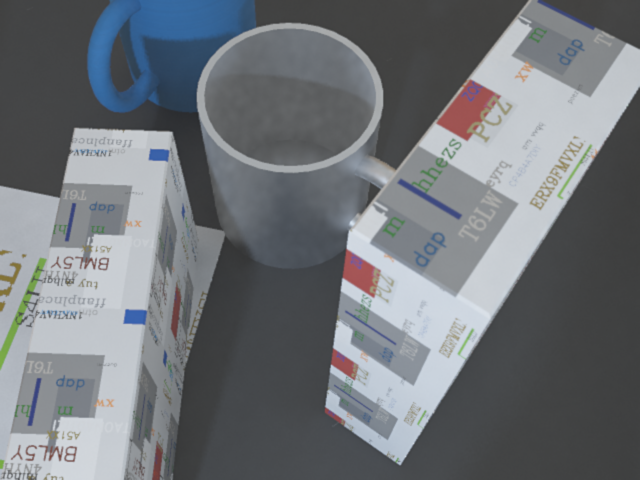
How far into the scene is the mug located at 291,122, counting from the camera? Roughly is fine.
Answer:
approximately 390 mm
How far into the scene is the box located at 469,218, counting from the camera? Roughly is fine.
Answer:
approximately 190 mm
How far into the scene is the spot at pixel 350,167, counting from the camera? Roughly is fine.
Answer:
approximately 310 mm
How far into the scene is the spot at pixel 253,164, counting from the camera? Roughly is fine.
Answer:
approximately 298 mm
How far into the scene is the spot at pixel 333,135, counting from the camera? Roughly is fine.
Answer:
approximately 389 mm
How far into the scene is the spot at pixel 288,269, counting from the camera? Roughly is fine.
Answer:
approximately 374 mm
